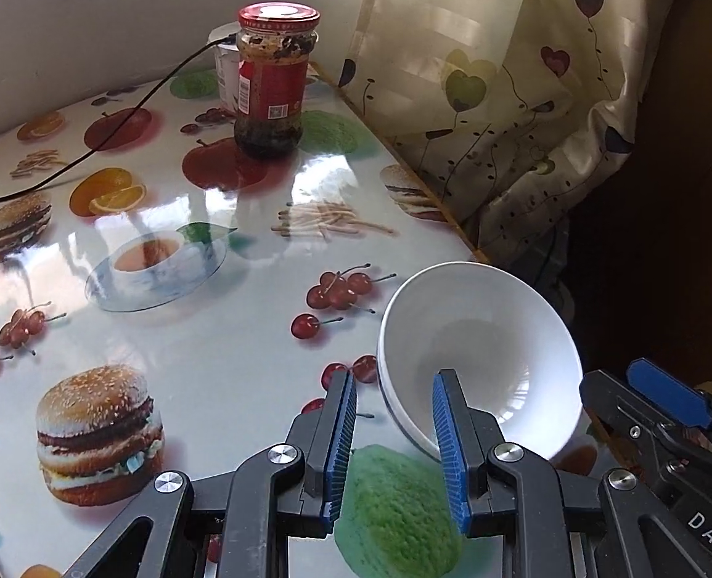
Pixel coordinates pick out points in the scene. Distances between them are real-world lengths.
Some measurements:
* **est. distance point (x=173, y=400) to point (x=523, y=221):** 0.456 m.
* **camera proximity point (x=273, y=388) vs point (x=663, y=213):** Point (x=273, y=388).
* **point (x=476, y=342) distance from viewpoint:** 0.197 m.
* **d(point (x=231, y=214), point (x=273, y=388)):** 0.144 m.
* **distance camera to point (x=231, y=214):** 0.284 m.
